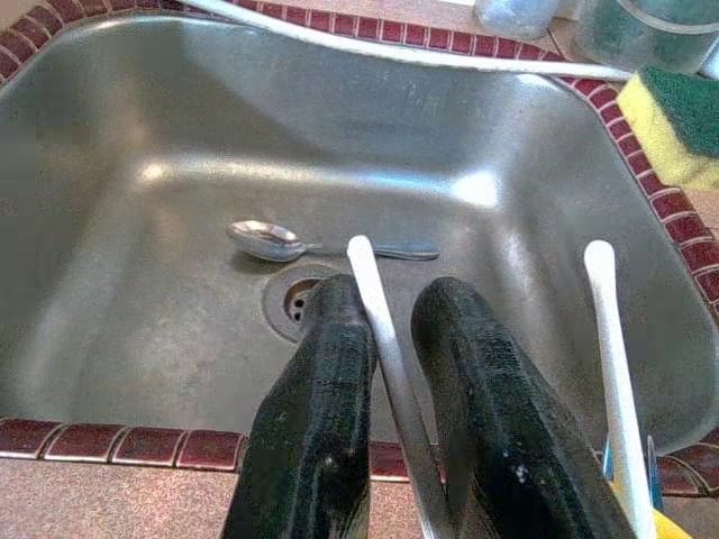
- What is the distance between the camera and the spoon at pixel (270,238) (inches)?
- 15.5 inches.
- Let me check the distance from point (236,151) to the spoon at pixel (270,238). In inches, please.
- 3.9 inches.
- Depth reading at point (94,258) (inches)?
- 13.5 inches.
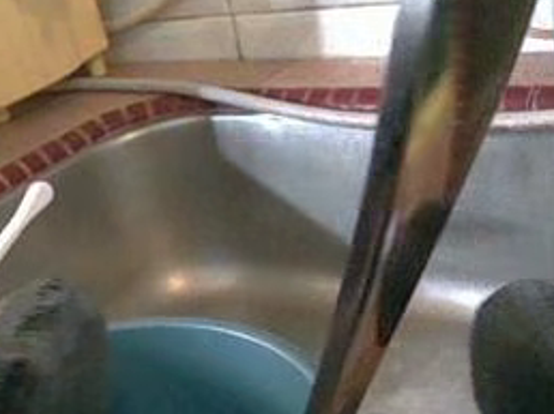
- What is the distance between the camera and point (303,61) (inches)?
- 26.0 inches.
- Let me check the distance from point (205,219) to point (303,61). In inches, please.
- 5.5 inches.
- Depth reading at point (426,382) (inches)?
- 20.7 inches.
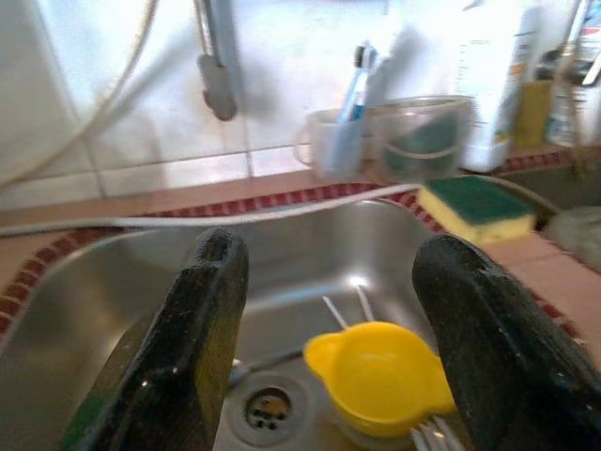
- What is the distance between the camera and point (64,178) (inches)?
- 17.9 inches.
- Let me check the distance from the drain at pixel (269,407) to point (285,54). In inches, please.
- 15.9 inches.
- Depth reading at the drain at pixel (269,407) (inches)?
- 15.8 inches.
